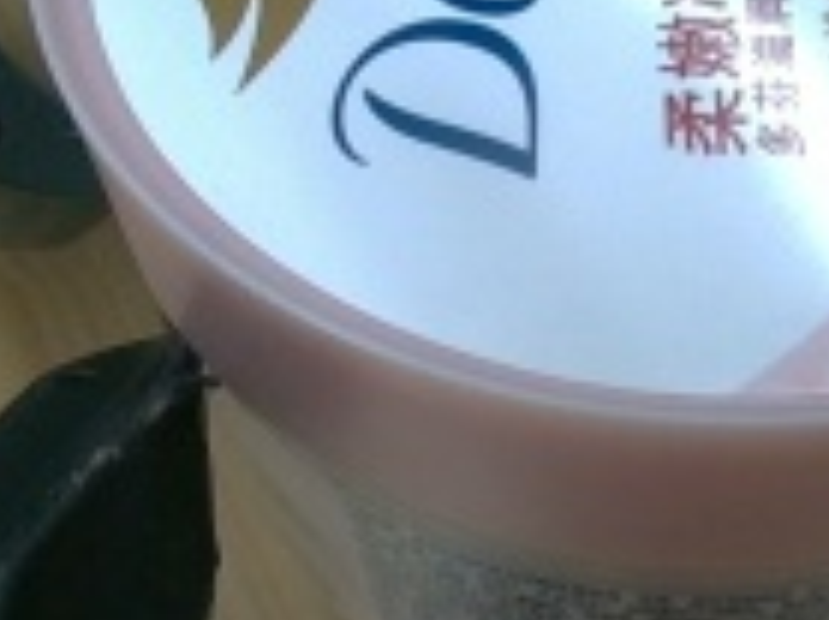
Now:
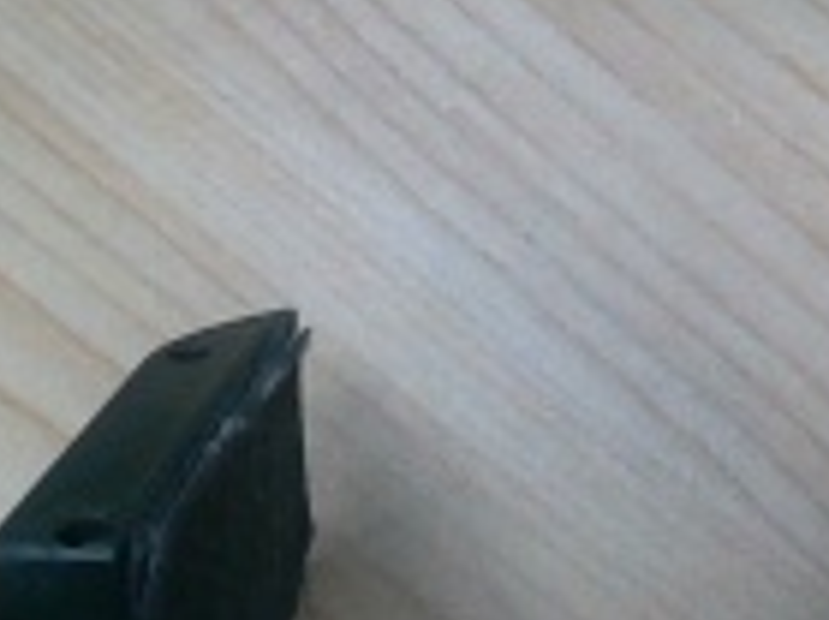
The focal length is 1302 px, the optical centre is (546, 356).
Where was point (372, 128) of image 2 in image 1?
out of view
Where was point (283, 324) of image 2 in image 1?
on the gripper
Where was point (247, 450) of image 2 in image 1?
on the gripper
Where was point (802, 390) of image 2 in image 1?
out of view
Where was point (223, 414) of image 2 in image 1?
on the gripper
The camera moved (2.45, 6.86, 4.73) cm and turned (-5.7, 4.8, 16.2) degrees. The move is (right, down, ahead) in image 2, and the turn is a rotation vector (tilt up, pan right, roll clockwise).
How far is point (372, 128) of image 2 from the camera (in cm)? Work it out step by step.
Match in image 1: out of view, so can't triangulate
Depth by eye ≈ 13.0 cm
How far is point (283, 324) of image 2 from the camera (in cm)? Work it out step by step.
Match in image 1: it moves with the camera, so can't triangulate
Depth by eye ≈ 9.2 cm
